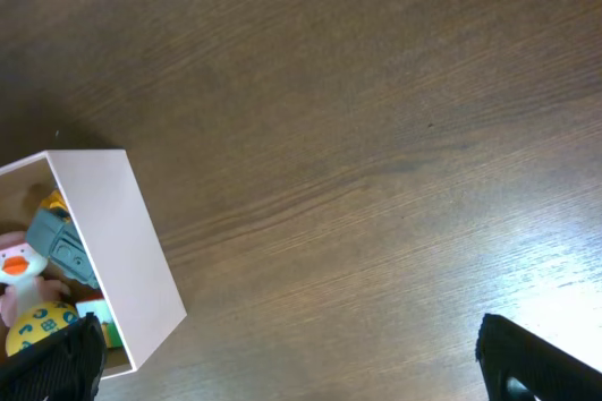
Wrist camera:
How far is the yellow ball at (x=50, y=316) laterally from where the fingertips are?
A: 21.4 cm right
B: 21.4 cm left
B
How far is the pink hat at (x=9, y=239) laterally from where the fingertips are?
A: 27.7 cm left
B: 27.7 cm right
A
Ignoring left-right and up-down, how far ahead of the fingers along the gripper's axis is the pink hat at (x=9, y=239)?
A: 12.3 cm
B: 24.5 cm
B
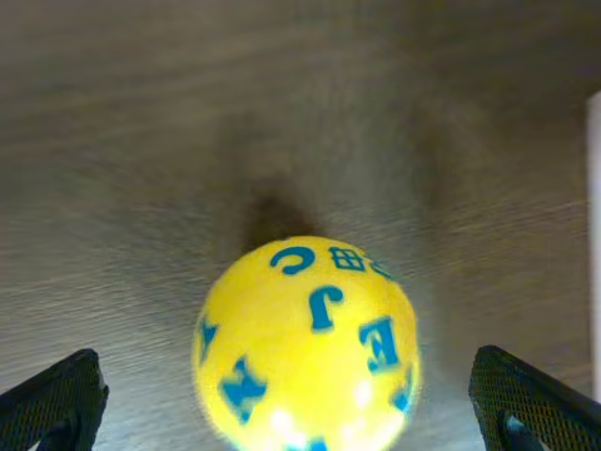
How far is the yellow ball at (x=308, y=362) laterally from where the fingertips are?
0.5 cm right
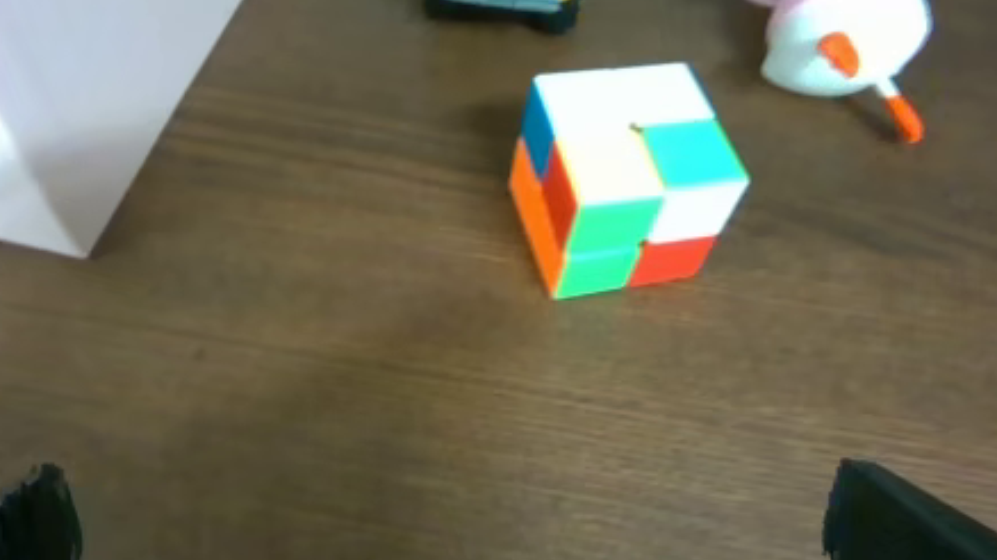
How far is the colour cube at (x=629, y=176) laterally from where the fingertips are?
A: 5.3 cm left
B: 5.3 cm right
B
